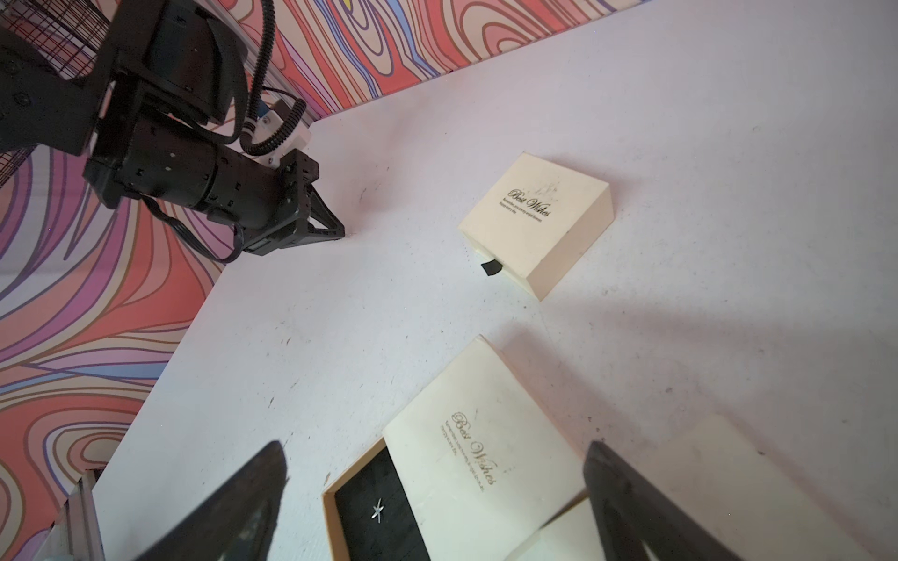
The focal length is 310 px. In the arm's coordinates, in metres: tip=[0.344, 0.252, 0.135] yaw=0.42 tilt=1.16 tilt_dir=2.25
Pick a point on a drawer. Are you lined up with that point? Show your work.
Drawer: pixel (359, 489)
Where the gripper would land if it went straight down: (521, 485)
Gap right in the picture ≈ -0.123 m
Gap up in the picture ≈ 0.002 m
Picture right, in the arm's axes = (cos(yaw), sin(yaw)) = (cos(0.42), sin(0.42)) = (0.913, 0.408)
Picture up, in the arm's axes = (-sin(yaw), cos(yaw)) = (-0.408, 0.913)
Move = gap right · picture right + gap up · picture up = -0.123 · (0.913, 0.408) + 0.002 · (-0.408, 0.913) = (-0.113, -0.048) m
Target = tip + move = (0.344, 0.252) + (-0.113, -0.048) = (0.231, 0.204) m
Distance to move = √((-0.113)² + (-0.048)²) = 0.123 m
Lined up (within 0.02 m)? 0.123 ≥ 0.02, so no
